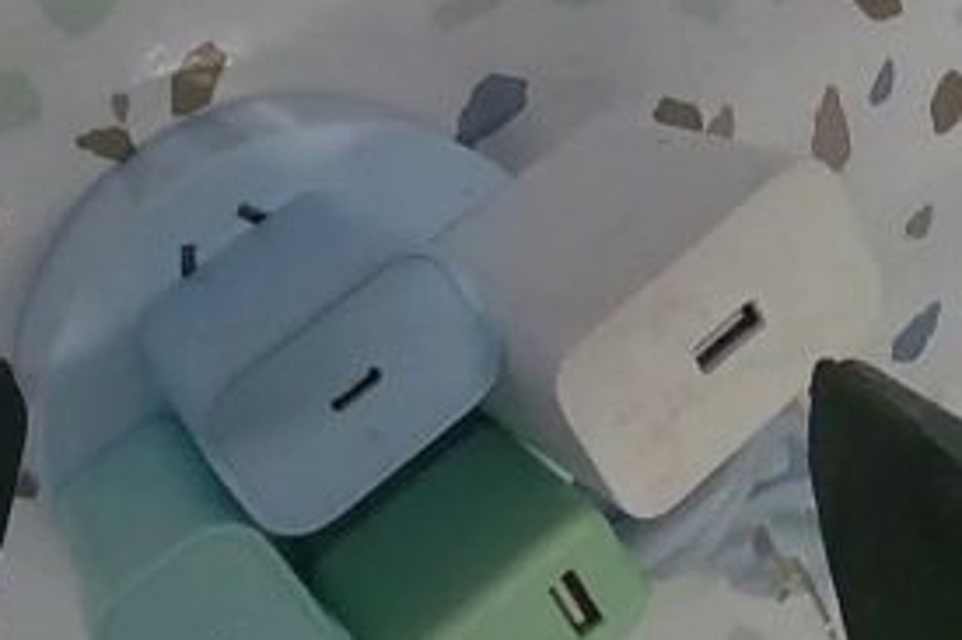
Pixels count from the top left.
(1) In a mirror-image copy of the picture, is the white charger at (x=666, y=274) farther right than the blue charger at (x=208, y=638)?
Solution: no
(2) Suppose you tipped the photo onto its side so its top edge faced right. Which of the white charger at (x=666, y=274) or the blue charger at (x=208, y=638) would sit nearer the right edge?
Solution: the white charger
(3) Which way should the white charger at (x=666, y=274) slide to get closer to the centre of the photo, left or right?
Solution: left
(4) Between the blue charger at (x=208, y=638) and the USB port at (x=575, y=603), which has the smaller pixel column number, counting from the image's left edge: the blue charger at (x=208, y=638) or the USB port?
Solution: the blue charger
